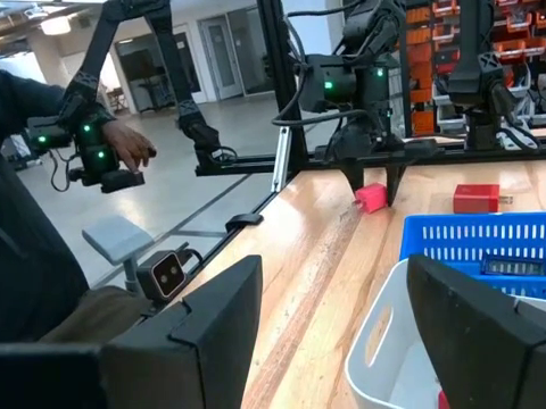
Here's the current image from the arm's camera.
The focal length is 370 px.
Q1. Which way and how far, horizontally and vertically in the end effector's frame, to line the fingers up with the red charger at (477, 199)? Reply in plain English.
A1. The alignment correction needed for the red charger at (477, 199) in the gripper frame is 8.6 inches to the right and 4.0 inches down.

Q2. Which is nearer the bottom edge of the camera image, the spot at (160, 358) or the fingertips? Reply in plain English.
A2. The spot at (160, 358) is nearer the bottom of the camera image than the fingertips.

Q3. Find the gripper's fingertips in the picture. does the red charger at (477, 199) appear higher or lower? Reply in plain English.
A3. The red charger at (477, 199) is higher in the picture.

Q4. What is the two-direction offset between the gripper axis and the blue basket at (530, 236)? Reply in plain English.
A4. Go 8.6 inches to the right and 3.9 inches down.

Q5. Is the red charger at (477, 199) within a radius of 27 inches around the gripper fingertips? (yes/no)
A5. Yes.

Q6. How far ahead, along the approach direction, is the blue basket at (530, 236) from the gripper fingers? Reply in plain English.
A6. About 9.1 inches, forward only.

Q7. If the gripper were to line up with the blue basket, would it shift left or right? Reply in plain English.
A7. From what I can see, right.

